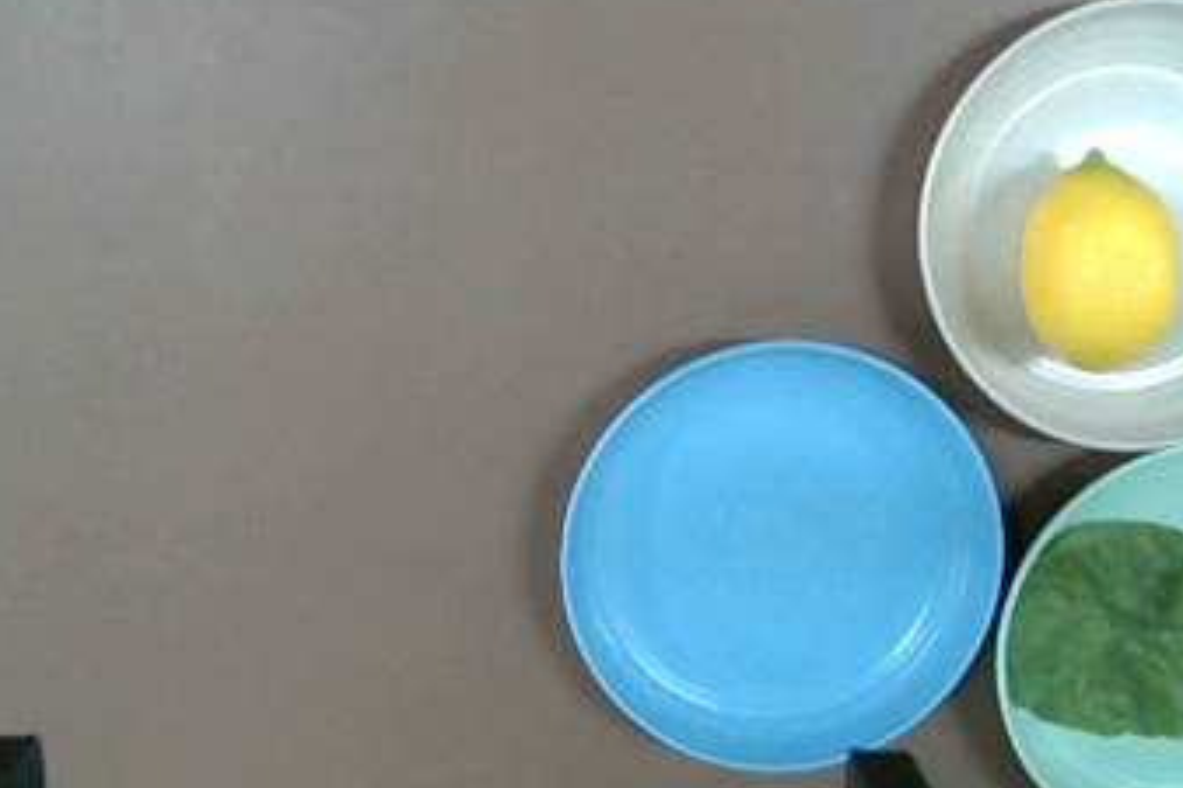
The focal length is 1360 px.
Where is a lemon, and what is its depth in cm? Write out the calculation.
Position in the image: (1100, 250)
Edges: (1044, 339), (1158, 197)
Size in pixels = √((1158 − 1044)² + (339 − 197)²) = 182 px
Physical size ≈ 7.5 cm
Depth = focal length × physical size / size in pixels = 1360 × 7.5 / 182 = 56.0 cm
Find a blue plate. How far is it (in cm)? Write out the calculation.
Position in the image: (782, 548)
Edges: (565, 555), (1002, 555)
Size in pixels = 1002 − 565 = 437 px
Physical size ≈ 19.6 cm
Depth = focal length × physical size / size in pixels = 1360 × 19.6 / 437 = 61.0 cm
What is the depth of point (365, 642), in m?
0.63
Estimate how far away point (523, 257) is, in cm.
60.5
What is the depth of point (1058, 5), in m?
0.59
